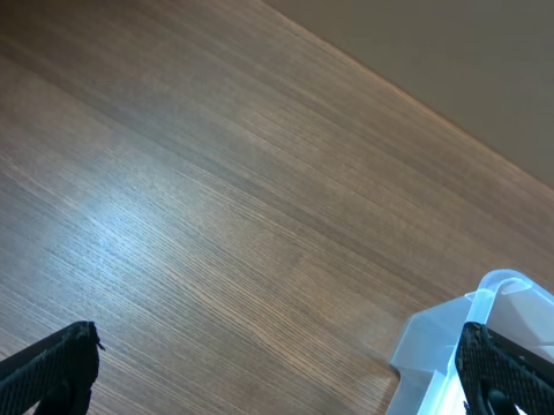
How far off is pixel x=374, y=138 from whoever took this picture? Use m.
0.470
How far off is pixel x=347, y=360 from whoever took this picture? Use m.
0.369
How far off is pixel x=201, y=102 from whoever took this picture? Use m.
0.442
How far off is pixel x=62, y=196 from whoever took this picture? Use m.
0.373
How far off is pixel x=502, y=243 from whoever took this picture? Use m.
0.451
How far off is pixel x=359, y=392 from whoever took this picture? Use m.
0.359
Report the depth value at pixel x=414, y=357. Use m.
0.325
Q: distance between pixel x=347, y=360 and pixel x=62, y=196? Use m.
0.326
